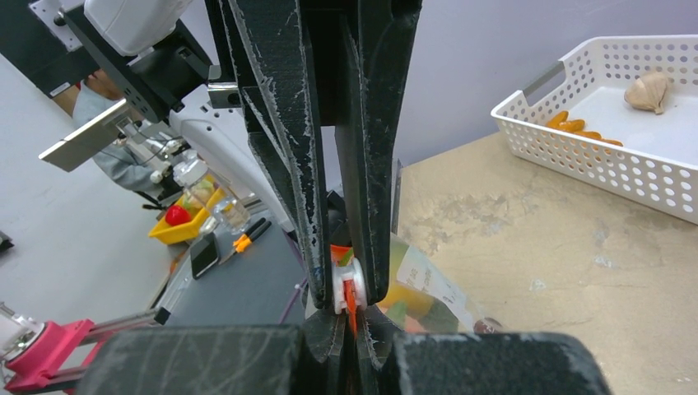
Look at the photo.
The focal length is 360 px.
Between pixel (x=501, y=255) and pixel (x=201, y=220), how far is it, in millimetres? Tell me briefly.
Around 890 mm.
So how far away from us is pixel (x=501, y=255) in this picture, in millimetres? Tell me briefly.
That's 446 mm.
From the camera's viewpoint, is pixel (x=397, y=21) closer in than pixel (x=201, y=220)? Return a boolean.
true
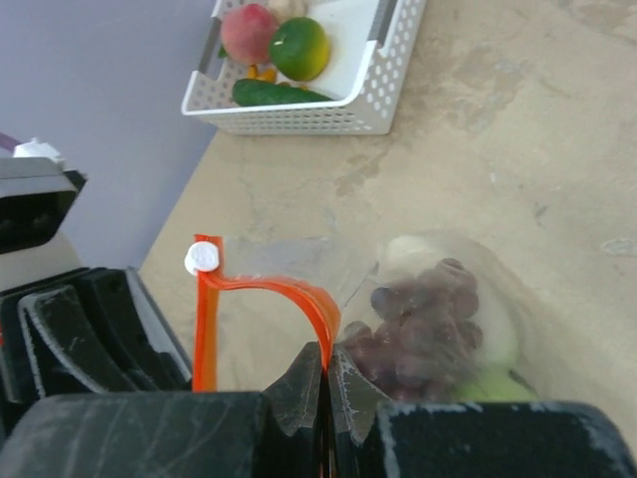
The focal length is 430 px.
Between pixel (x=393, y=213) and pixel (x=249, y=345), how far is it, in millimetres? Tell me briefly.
Around 230 mm.
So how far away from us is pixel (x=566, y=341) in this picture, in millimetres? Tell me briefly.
That's 312 mm.
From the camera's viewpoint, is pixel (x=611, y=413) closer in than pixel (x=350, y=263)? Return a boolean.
true
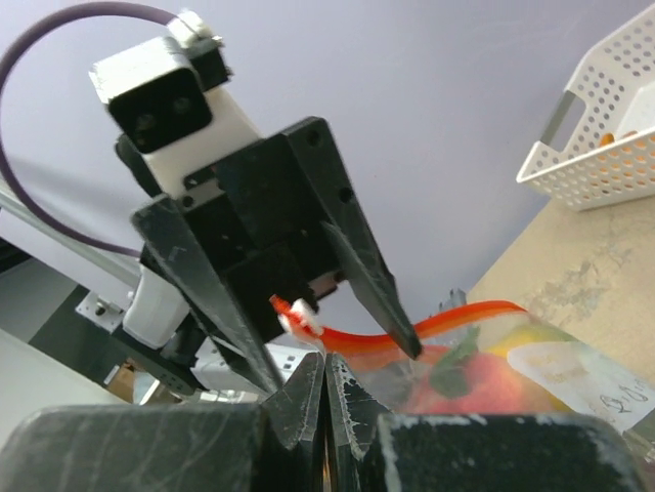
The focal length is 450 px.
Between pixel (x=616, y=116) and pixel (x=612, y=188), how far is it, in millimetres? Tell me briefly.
Around 168 mm.
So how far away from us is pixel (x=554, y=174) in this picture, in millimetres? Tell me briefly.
That's 483 mm.
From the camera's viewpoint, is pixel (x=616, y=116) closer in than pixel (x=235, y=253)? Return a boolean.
false
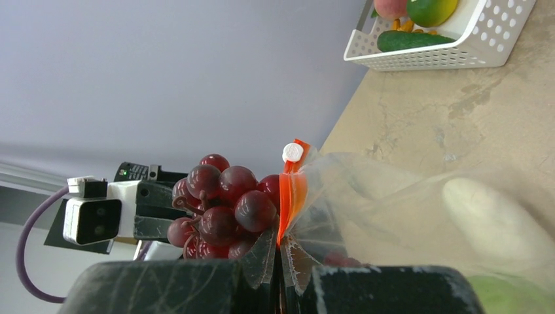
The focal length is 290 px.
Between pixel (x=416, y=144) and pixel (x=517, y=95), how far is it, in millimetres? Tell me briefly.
Around 143 mm.
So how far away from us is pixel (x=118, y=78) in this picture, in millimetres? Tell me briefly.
That's 602 mm.
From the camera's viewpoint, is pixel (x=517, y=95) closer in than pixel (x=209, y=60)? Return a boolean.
true
